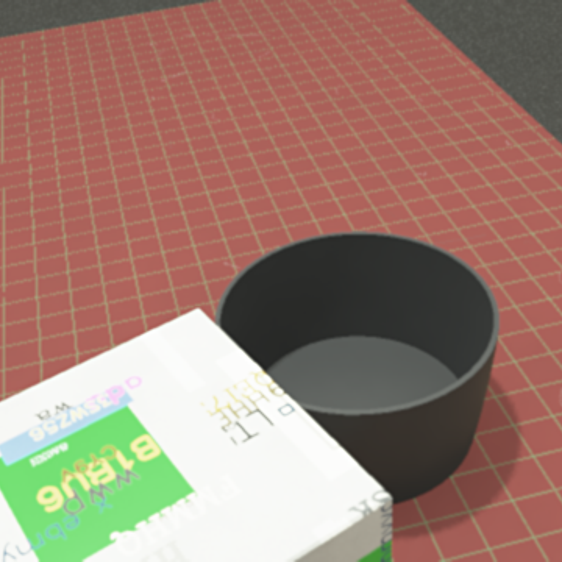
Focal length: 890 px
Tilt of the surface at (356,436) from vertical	4°
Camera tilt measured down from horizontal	38°
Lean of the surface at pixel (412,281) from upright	5°
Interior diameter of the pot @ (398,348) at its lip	11.0 cm
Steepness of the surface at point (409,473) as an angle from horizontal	83°
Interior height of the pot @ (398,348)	5.7 cm
